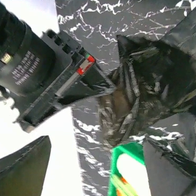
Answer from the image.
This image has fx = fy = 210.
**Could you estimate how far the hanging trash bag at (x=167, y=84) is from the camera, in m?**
roughly 0.283 m

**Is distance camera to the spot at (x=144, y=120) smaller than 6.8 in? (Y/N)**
N

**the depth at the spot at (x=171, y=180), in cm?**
roughly 8.2 cm

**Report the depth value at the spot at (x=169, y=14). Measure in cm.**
roughly 38.7 cm

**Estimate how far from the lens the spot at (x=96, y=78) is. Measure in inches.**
roughly 9.6 in

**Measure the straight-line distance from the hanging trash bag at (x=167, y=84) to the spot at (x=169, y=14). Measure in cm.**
roughly 17.2 cm

